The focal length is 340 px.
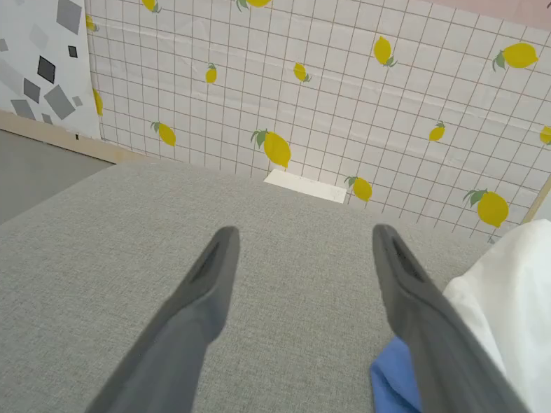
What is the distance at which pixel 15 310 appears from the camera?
24.5 cm

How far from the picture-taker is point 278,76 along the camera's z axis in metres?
0.87

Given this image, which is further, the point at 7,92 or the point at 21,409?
the point at 7,92

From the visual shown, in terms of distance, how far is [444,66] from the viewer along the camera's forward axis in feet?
2.47

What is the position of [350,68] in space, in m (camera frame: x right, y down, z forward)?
(0.179, -0.328, 0.816)

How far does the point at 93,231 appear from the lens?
1.094 feet

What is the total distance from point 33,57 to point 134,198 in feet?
3.21

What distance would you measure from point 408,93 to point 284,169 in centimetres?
38.0

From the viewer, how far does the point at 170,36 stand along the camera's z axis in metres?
0.91

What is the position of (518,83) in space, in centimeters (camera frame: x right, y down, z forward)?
(53.4, -27.1, 72.4)

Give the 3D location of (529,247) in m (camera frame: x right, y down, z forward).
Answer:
(0.209, 0.033, 0.268)

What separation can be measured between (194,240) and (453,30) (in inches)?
28.52

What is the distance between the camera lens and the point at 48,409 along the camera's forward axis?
7.48 inches

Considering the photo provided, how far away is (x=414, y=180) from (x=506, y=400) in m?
0.90

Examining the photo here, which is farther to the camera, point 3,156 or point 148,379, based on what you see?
point 3,156

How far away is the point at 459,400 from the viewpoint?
0.203ft

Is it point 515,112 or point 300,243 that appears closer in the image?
point 300,243

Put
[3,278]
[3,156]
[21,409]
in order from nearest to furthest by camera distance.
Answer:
[21,409] < [3,278] < [3,156]

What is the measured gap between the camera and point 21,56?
1.07 meters

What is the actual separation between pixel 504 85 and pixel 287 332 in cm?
78.2

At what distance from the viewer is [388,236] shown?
0.343 feet

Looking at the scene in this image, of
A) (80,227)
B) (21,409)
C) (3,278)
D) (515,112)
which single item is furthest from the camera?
(515,112)

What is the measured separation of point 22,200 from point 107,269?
878mm
